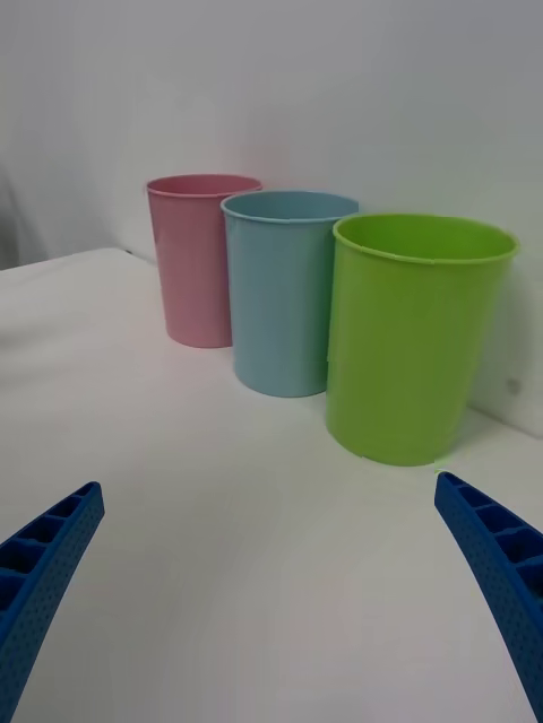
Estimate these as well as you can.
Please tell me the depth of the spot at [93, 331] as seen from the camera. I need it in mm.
712
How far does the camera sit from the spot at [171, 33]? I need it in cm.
69
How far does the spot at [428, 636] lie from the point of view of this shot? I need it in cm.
32
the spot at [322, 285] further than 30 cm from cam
Yes
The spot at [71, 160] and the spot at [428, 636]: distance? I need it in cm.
123
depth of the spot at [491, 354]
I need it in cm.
51
